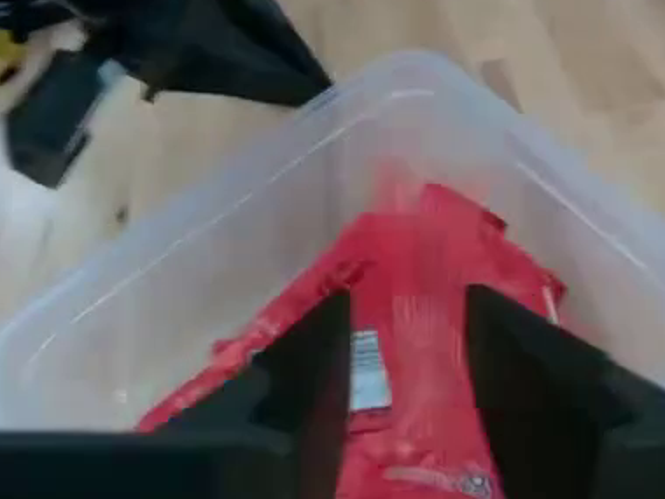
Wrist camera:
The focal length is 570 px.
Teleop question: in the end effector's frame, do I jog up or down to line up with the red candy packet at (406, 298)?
down

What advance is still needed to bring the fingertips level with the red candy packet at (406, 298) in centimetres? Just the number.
12.2

